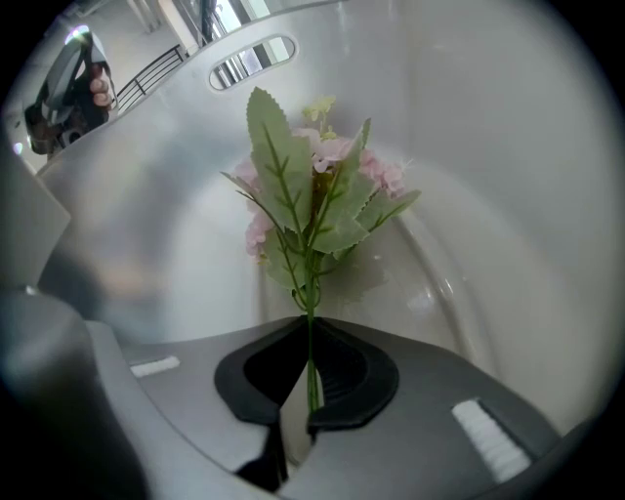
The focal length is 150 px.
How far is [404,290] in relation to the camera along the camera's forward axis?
0.471 ft

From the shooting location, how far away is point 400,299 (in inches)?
5.53

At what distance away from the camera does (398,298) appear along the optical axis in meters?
0.142
